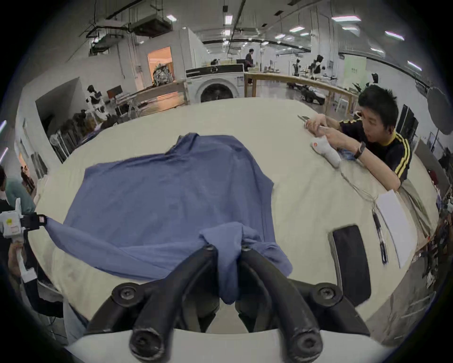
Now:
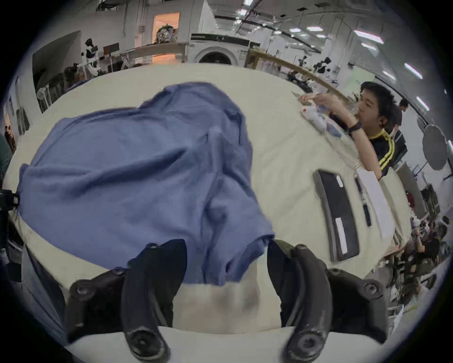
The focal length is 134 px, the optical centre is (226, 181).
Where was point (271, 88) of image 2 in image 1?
[278, 119]
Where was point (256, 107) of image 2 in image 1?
[268, 162]
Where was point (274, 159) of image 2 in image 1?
[290, 231]
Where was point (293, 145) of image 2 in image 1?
[309, 205]
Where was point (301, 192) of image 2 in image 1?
[315, 259]
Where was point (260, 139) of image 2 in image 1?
[277, 211]
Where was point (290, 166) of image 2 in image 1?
[306, 235]
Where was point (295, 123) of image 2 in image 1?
[309, 169]
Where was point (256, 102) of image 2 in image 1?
[267, 154]
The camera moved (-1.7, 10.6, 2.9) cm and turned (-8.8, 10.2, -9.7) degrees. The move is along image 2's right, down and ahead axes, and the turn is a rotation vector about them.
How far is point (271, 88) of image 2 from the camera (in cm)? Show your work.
Match in image 1: (278, 119)
Lens distortion: too large to triangulate
Estimated depth ≈ 49.8 cm
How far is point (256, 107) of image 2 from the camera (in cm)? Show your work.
Match in image 1: (268, 162)
Lens distortion: too large to triangulate
Estimated depth ≈ 31.4 cm
